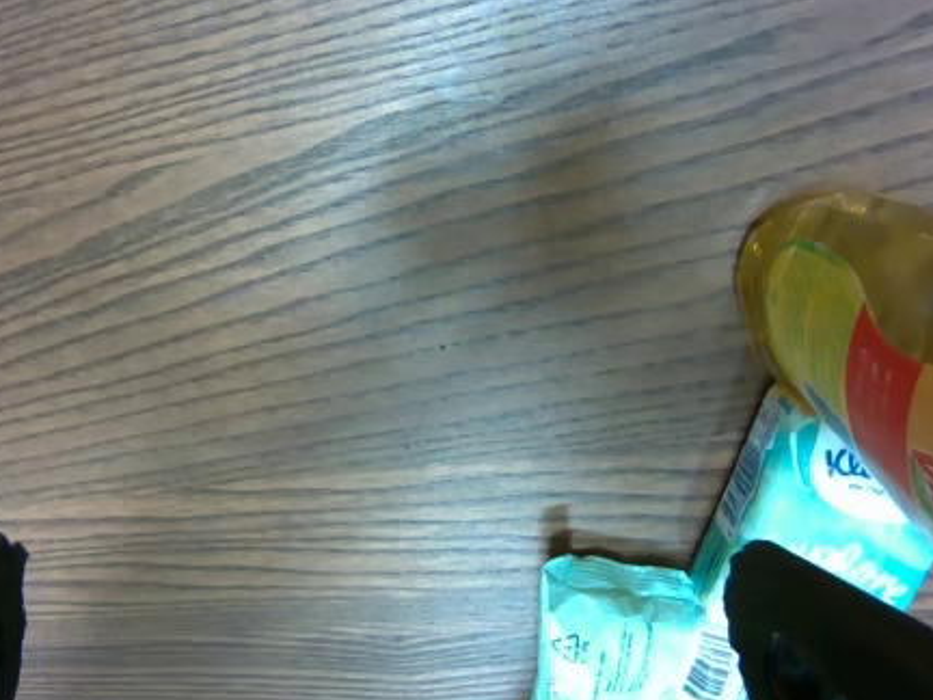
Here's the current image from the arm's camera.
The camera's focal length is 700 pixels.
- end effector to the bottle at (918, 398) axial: 2.7 cm
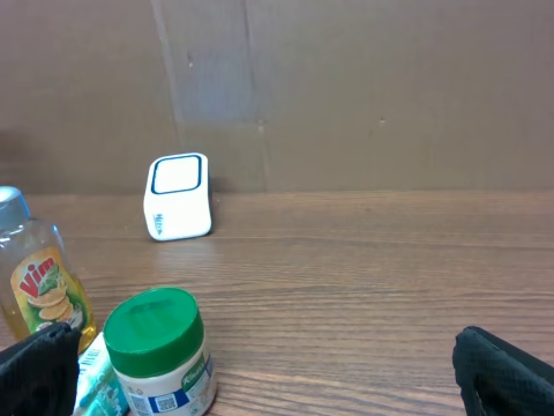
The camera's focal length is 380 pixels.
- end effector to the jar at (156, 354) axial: 10.5 cm
